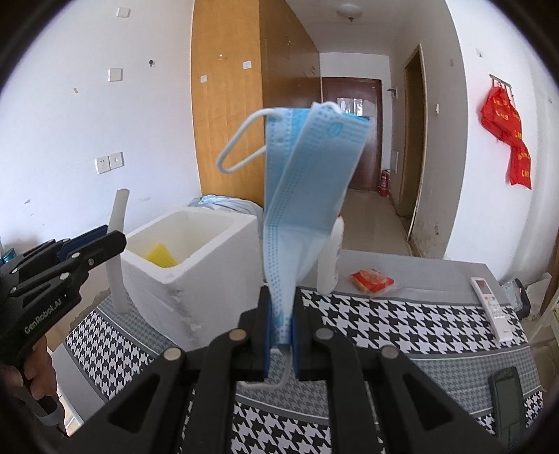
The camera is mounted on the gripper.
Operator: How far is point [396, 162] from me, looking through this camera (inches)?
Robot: approx. 104 inches
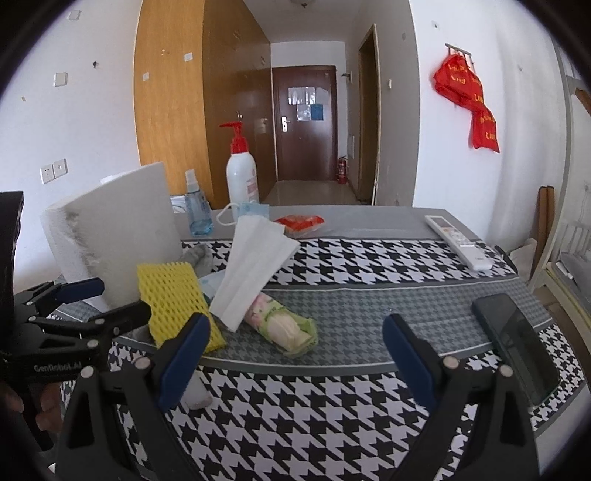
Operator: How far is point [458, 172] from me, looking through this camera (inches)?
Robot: approx. 42 inches
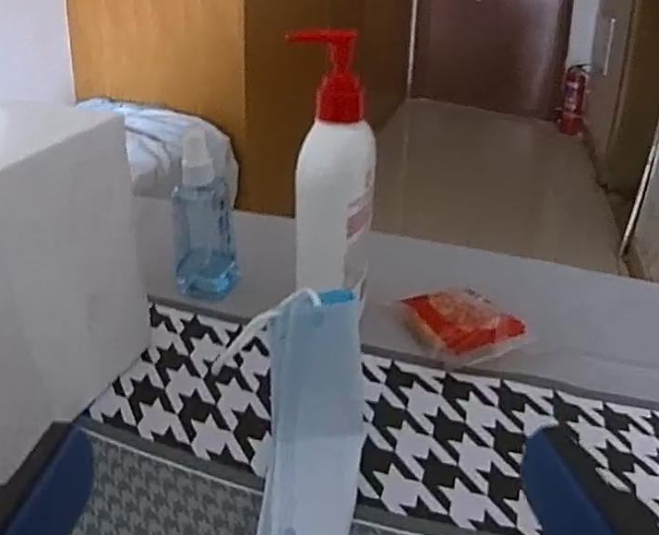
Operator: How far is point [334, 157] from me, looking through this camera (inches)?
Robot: approx. 12 inches
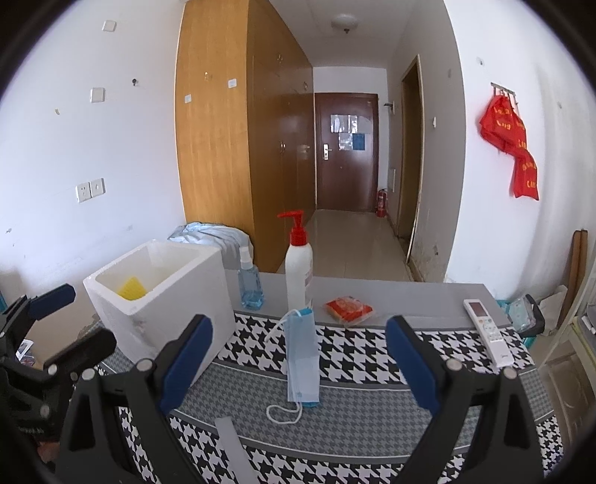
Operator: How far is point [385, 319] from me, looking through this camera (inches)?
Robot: approx. 15 inches
